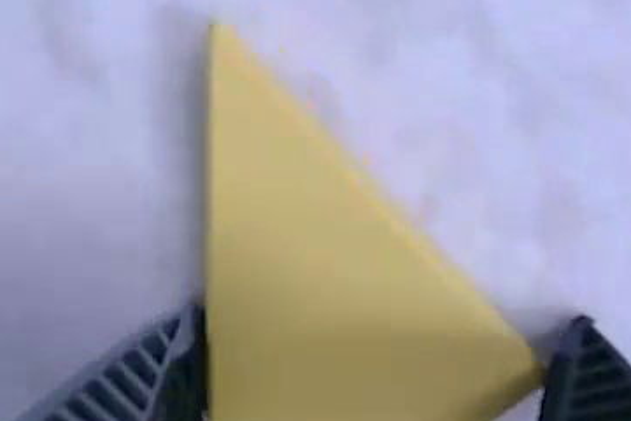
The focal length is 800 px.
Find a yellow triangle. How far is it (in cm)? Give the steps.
Position in the image: (358, 355)
Edge pixels: (209, 319), (502, 319)
Apparent size = 502 - 209 = 293 px
Physical size ≈ 4.3 cm
Distance from the camera = focal length · physical size / apparent size = 800 · 4.3 / 293 = 11.7 cm
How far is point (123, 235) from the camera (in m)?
0.109
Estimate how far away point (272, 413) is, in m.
0.122
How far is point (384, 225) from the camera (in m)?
0.112
